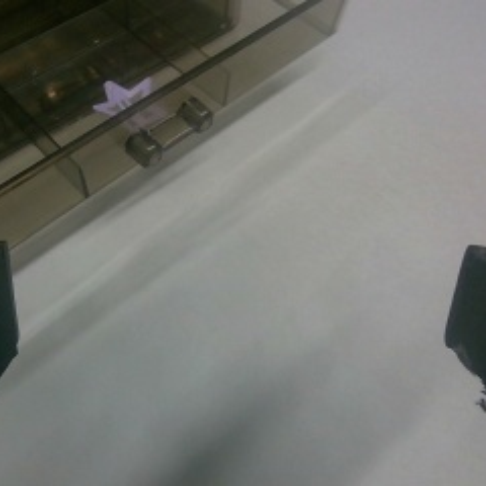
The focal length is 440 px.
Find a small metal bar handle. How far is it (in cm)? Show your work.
Location: (156, 138)
Edges: (132, 156), (207, 107)
Apparent span = √((207 − 132)² + (156 − 107)²) = 90 px
Actual span ≈ 3.4 cm
Depth = focal length × actual span / apparent span = 440 × 3.4 / 90 = 16.6 cm
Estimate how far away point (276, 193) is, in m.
0.20
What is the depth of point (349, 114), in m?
0.23
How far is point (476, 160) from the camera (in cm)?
21.5
